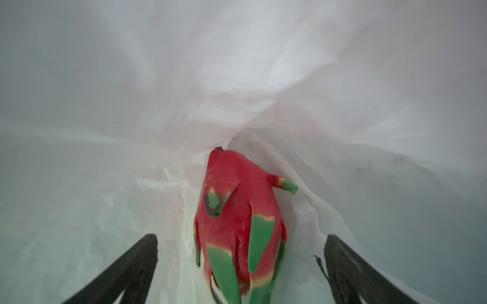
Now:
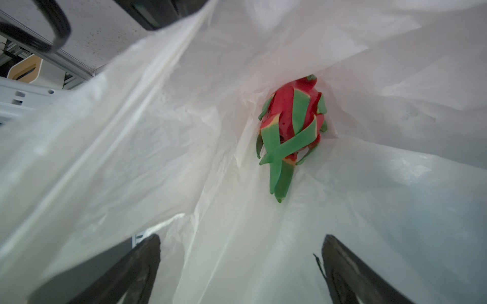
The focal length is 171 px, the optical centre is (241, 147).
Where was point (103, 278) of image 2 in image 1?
on the gripper
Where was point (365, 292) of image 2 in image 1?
on the gripper
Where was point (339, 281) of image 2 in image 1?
on the gripper
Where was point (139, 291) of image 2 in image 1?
on the gripper
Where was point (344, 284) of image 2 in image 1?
on the gripper
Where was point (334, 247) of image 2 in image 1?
on the gripper
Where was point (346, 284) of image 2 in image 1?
on the gripper
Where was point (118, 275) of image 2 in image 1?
on the gripper
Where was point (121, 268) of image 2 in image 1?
on the gripper
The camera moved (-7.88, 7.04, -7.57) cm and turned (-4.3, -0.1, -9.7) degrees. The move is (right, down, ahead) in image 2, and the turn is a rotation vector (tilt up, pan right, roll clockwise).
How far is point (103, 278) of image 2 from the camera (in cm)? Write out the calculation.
Same point in image 1: it moves with the camera, so can't triangulate
Depth by eye ≈ 6.3 cm
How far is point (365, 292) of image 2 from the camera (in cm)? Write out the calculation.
Same point in image 1: it moves with the camera, so can't triangulate
Depth by eye ≈ 6.3 cm
